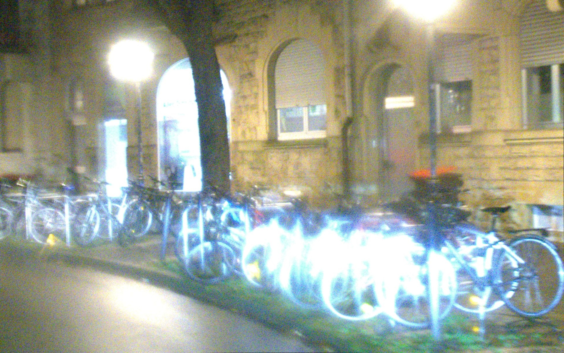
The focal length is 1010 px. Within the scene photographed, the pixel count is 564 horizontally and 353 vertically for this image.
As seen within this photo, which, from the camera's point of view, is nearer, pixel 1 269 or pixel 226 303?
pixel 226 303

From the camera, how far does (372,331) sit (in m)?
8.71

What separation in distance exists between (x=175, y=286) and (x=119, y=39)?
1353 cm

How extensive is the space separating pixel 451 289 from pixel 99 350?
303 cm

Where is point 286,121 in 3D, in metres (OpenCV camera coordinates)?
(0.13, -1.08, 21.10)

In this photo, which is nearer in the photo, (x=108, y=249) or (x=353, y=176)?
(x=108, y=249)

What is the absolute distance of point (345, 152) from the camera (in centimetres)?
1898

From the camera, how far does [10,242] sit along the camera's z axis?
18.8 m

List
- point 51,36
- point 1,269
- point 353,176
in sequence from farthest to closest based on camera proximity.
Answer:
point 51,36, point 353,176, point 1,269

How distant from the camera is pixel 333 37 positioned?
19282 mm

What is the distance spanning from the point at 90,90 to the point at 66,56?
1106 mm

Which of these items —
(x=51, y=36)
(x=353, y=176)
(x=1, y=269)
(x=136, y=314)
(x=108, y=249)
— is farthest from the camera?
(x=51, y=36)

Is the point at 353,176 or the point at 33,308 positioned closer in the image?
the point at 33,308

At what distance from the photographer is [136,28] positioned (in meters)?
25.0

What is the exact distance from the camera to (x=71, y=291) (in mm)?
12272

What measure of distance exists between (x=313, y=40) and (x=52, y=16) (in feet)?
32.6

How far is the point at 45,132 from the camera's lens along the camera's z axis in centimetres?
2755

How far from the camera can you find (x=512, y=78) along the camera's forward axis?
15374 millimetres

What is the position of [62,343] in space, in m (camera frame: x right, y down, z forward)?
(-1.87, 1.45, 8.65)

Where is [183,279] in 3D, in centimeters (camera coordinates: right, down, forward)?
(-125, 136, 1294)

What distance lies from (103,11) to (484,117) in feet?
42.1

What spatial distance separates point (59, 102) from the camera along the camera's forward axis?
2717cm

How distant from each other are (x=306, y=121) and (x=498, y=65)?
5860 mm
